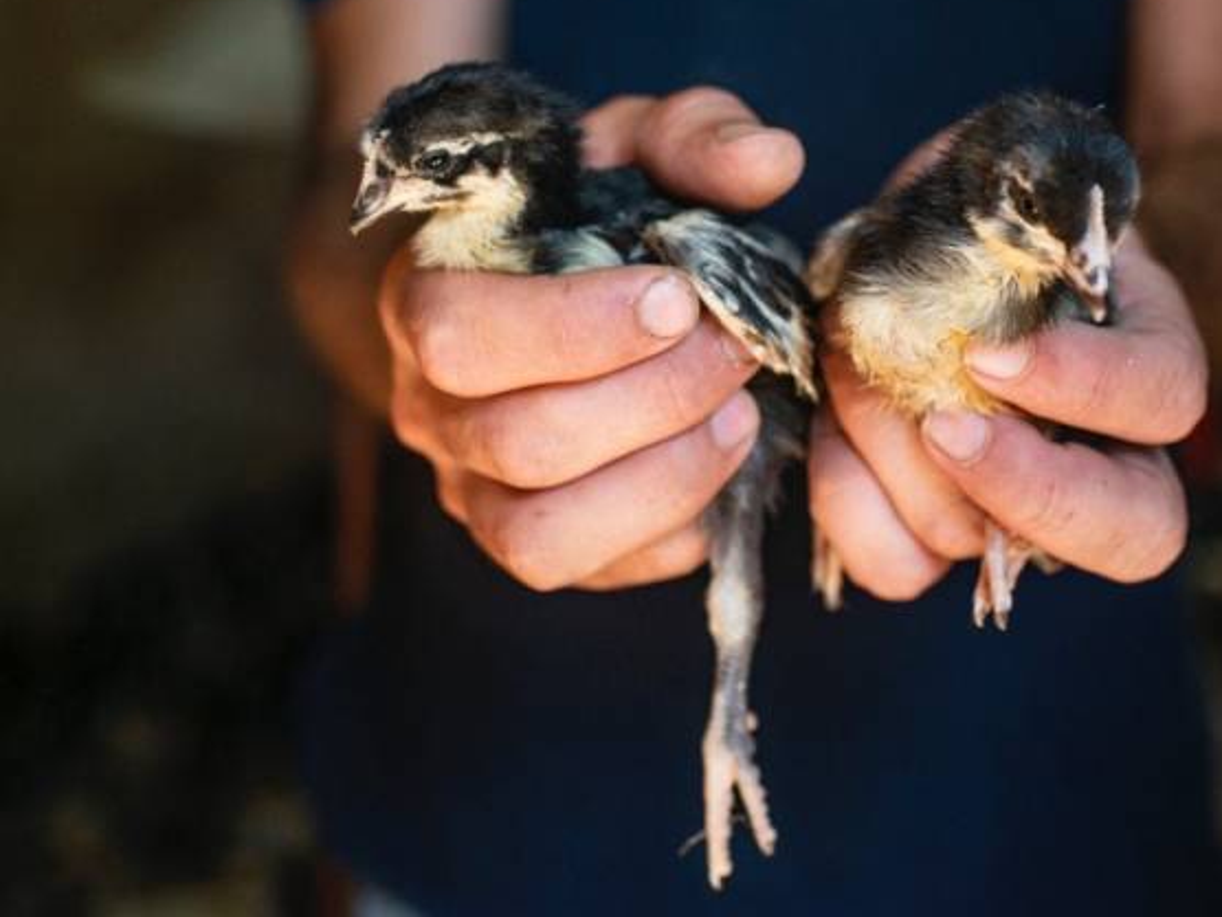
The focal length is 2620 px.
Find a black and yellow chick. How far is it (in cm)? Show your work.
Location: (603, 223)
Edges: (478, 64), (774, 836)
Size in pixels = sqrt((774 - 478)^2 + (836 - 64)^2) = 827 px
Physical size ≈ 18.0 cm
Depth = focal length * physical size / size in pixels = 2620 * 18.0 / 827 = 57.0 cm
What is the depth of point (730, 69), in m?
0.668
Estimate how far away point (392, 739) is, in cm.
73.7
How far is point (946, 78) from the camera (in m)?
0.701
